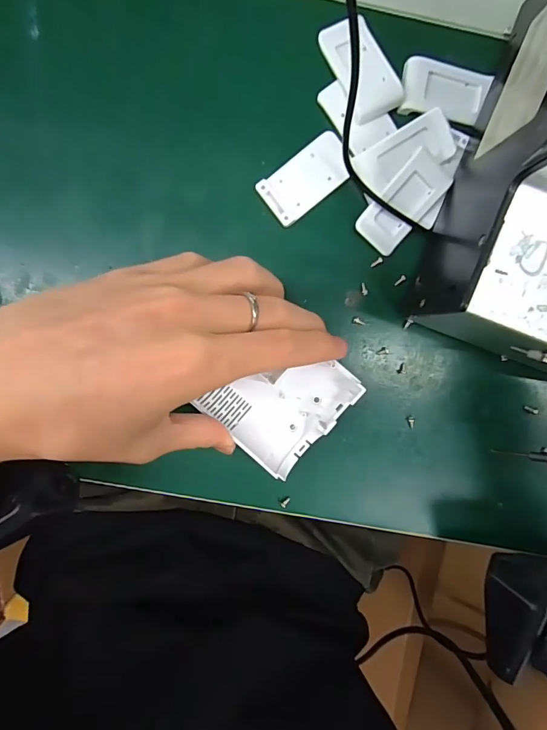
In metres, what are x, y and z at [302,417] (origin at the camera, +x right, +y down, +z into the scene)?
(0.017, 0.030, 0.235)

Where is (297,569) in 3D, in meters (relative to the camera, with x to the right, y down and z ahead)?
(0.021, 0.178, 0.360)

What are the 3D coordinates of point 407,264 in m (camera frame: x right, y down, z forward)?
(0.079, -0.059, 0.242)

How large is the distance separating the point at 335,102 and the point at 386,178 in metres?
0.053

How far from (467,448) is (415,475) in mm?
37

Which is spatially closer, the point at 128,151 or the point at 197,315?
the point at 197,315

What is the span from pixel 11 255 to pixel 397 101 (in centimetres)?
23.5

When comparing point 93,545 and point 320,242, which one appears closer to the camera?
point 320,242

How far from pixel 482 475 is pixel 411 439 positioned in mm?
52

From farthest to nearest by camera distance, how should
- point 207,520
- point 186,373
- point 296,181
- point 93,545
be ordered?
point 207,520, point 93,545, point 296,181, point 186,373

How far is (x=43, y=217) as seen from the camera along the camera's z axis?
23.8 centimetres

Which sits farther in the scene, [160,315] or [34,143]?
[34,143]

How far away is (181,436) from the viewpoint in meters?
0.190

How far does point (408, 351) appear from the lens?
0.810 ft

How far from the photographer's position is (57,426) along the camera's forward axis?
143mm

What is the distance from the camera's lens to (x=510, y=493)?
0.260 m

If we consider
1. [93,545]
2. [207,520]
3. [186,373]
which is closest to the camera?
[186,373]

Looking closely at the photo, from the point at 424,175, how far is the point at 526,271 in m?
0.092

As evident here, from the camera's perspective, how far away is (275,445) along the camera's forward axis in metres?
0.234

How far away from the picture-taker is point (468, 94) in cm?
23.5

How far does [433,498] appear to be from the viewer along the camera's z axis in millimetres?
256

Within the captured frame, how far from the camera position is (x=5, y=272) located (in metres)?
0.237

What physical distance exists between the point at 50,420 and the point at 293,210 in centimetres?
16.8
